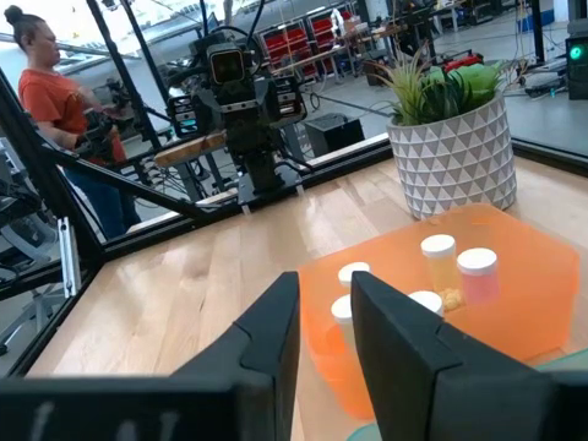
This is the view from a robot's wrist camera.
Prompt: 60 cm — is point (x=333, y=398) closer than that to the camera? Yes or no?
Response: yes

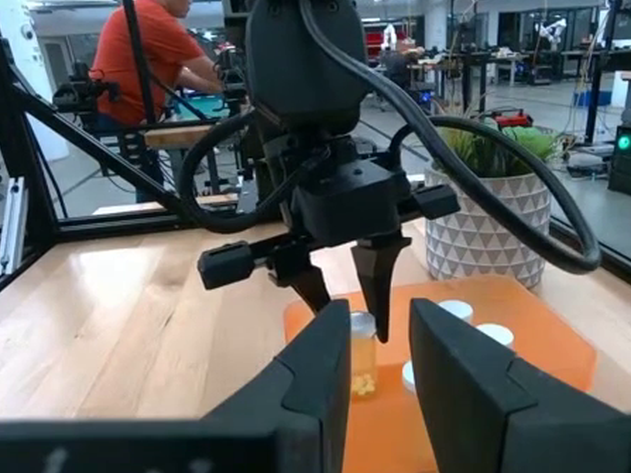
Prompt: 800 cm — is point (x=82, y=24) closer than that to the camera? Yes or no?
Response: yes

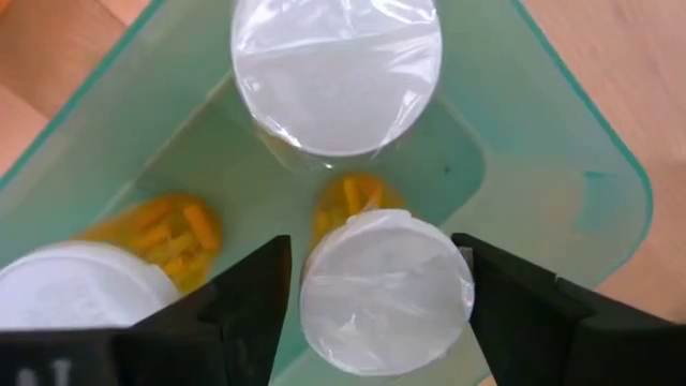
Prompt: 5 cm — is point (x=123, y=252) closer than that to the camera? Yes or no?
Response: no

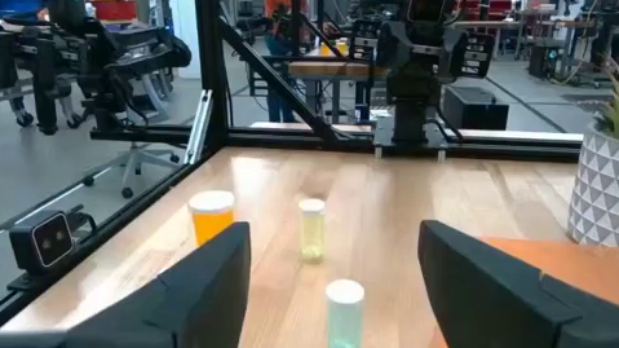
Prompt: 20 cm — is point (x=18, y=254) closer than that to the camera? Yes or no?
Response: no

